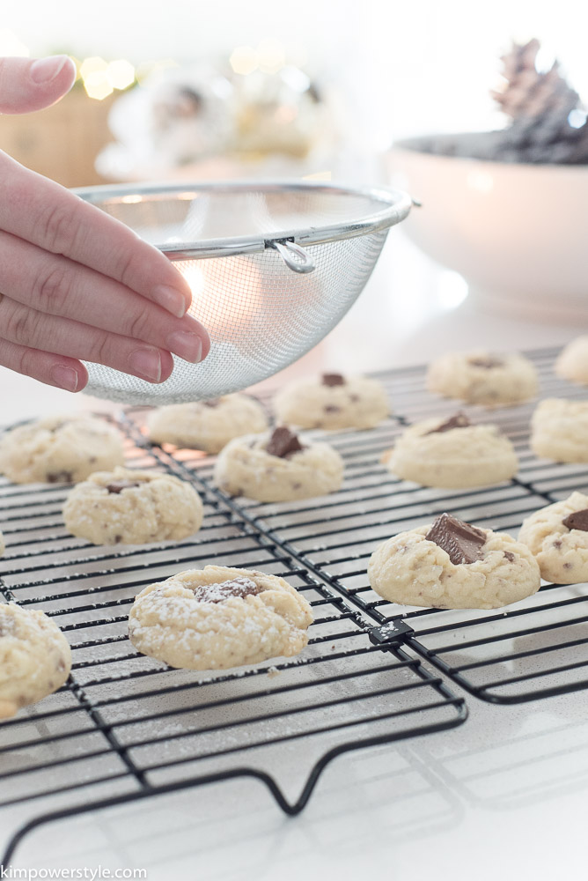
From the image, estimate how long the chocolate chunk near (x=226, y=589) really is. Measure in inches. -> About 0.8 inches
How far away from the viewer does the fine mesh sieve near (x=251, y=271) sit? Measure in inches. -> About 20.7 inches
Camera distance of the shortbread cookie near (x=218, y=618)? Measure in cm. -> About 47.3 centimeters
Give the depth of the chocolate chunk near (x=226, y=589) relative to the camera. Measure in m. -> About 0.490 meters
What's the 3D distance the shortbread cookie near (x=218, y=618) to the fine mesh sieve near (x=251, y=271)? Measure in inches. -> About 5.0 inches
